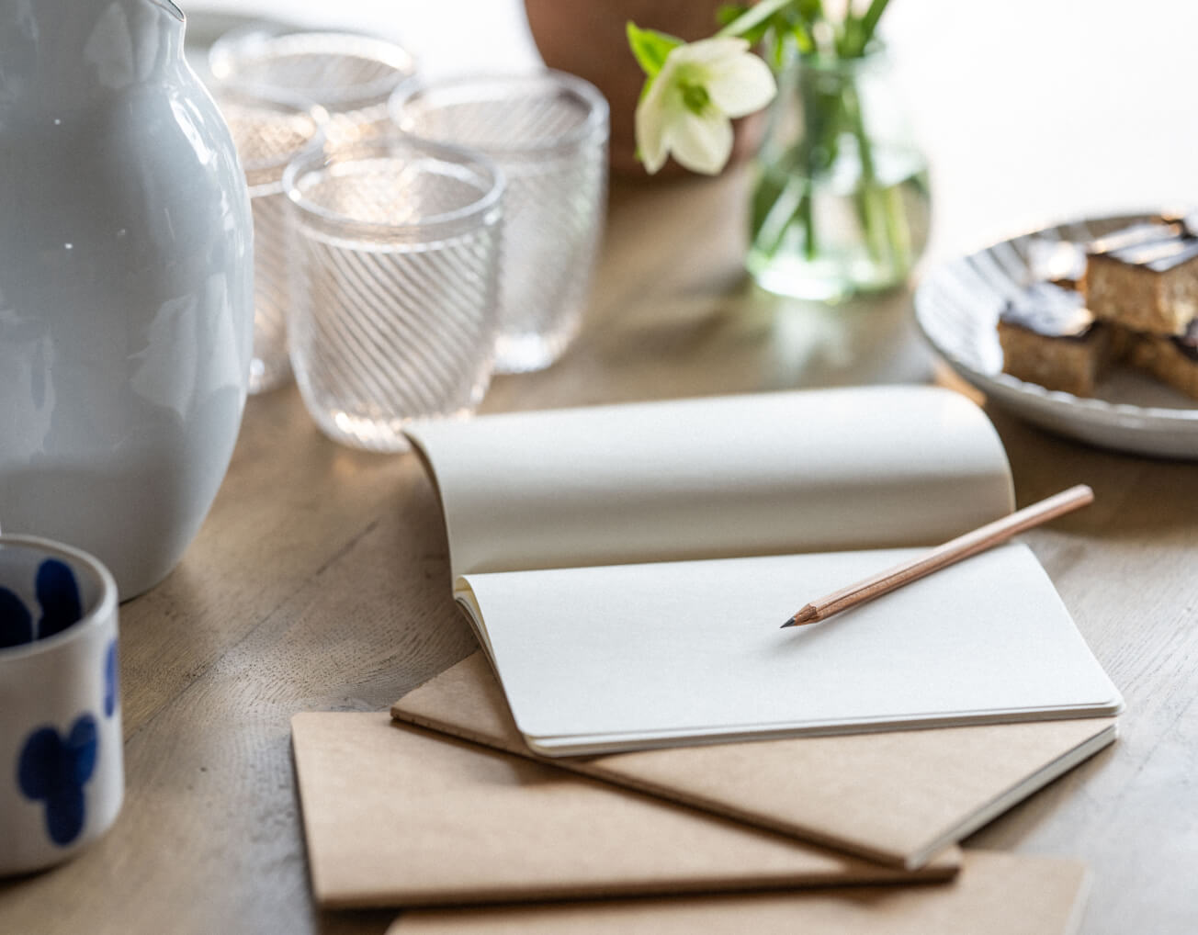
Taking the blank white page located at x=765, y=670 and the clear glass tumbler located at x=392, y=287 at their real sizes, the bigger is the blank white page.
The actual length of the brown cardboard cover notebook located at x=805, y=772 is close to 218 mm.
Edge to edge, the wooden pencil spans 7 mm.
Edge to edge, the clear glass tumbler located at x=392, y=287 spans 81 mm.
